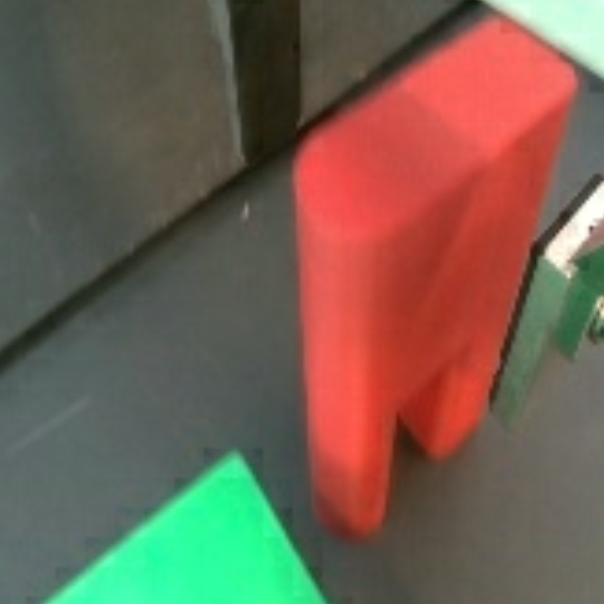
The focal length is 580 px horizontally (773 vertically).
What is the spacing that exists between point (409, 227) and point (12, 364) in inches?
6.71

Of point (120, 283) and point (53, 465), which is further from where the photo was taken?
point (120, 283)

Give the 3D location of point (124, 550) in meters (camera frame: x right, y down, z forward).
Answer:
(-0.039, 0.041, 0.127)

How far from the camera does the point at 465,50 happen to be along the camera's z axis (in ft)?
0.411

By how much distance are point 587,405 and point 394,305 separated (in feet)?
0.391

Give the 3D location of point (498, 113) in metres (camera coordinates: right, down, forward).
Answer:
(0.039, -0.028, 0.115)

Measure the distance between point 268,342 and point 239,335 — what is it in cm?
1.1

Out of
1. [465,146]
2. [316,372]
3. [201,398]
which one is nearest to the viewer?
[465,146]

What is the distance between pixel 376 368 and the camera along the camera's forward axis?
0.404ft

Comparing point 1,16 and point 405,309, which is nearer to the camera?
point 405,309

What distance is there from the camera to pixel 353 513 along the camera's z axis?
0.165m

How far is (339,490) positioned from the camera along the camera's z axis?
6.28 inches

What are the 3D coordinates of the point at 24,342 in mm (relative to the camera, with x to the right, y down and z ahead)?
(-101, 12, 218)

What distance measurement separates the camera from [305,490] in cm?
18.6

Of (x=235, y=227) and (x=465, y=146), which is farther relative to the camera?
(x=235, y=227)

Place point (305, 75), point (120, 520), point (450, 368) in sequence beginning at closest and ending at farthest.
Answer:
point (450, 368) → point (120, 520) → point (305, 75)

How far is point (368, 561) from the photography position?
0.568 feet

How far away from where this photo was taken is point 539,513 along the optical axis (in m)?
0.177

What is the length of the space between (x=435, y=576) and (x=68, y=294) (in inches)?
5.89

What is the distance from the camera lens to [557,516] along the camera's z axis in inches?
6.94

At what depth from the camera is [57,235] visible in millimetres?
217

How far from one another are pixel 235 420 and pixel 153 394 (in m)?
0.031

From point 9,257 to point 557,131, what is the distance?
7.08 inches
